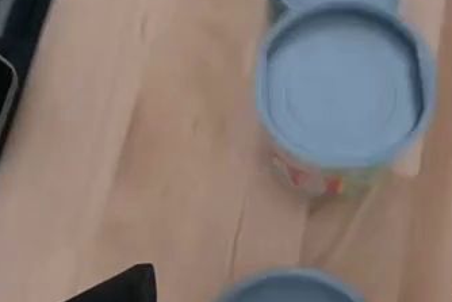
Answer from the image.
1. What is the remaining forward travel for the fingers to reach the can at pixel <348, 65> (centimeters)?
The can at pixel <348, 65>: 7.1 centimeters.
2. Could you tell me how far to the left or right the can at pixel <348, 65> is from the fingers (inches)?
My estimate is 0.7 inches right.
